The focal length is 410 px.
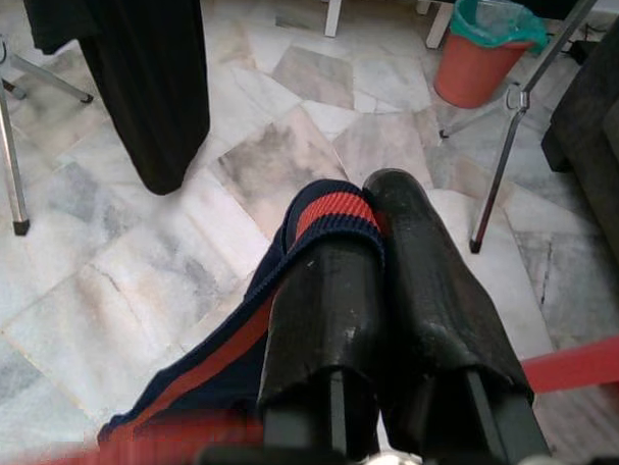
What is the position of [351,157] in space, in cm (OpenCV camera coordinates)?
(12.0, -21.4, 116.7)

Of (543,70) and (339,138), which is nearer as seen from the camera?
(543,70)

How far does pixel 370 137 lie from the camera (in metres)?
1.223

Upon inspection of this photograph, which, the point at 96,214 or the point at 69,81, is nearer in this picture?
the point at 96,214

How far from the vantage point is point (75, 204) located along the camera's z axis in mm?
975

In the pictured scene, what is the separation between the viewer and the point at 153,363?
0.815m

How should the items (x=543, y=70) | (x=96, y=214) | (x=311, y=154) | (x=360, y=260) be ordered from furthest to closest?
(x=311, y=154), (x=96, y=214), (x=543, y=70), (x=360, y=260)

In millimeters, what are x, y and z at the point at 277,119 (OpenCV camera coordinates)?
(-92, -334, 1213)

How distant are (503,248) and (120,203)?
968 mm

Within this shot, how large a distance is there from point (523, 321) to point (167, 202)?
89.6 cm

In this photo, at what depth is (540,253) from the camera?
1071mm

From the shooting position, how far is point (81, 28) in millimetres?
599

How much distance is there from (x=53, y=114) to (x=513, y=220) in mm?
1289

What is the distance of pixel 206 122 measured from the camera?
1079 mm

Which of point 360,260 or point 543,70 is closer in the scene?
point 360,260

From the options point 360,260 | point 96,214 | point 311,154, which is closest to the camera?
point 360,260

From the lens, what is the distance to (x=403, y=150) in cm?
120.8

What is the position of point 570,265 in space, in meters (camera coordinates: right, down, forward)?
(0.680, 0.086, 1.060)

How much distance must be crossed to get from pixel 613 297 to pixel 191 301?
102.5 centimetres

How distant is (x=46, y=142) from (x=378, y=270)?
123.7 centimetres

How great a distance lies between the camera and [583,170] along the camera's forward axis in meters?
1.092

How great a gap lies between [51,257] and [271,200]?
1.673 feet

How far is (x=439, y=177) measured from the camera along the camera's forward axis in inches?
45.99
